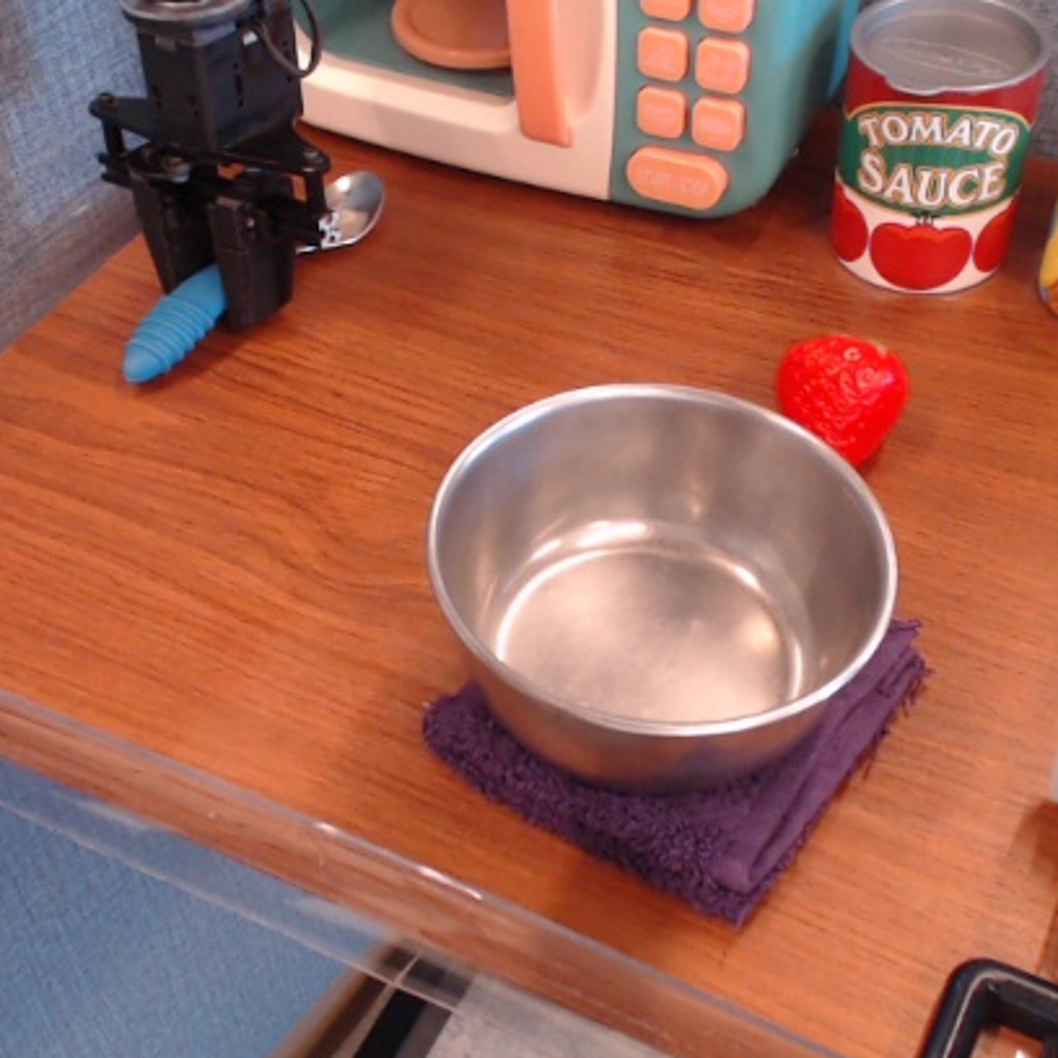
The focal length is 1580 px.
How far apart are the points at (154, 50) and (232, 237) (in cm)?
6.2
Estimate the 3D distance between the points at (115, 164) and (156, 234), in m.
0.03
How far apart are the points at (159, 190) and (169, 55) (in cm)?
5.2
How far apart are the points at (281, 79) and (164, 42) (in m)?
0.04
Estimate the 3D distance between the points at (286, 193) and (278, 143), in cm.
1.8
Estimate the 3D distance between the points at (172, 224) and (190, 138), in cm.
4.1
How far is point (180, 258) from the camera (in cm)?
55.5
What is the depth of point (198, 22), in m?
0.48
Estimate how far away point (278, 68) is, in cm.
52.6
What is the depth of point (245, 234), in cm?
52.0
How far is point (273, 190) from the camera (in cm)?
52.3
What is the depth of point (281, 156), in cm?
50.8
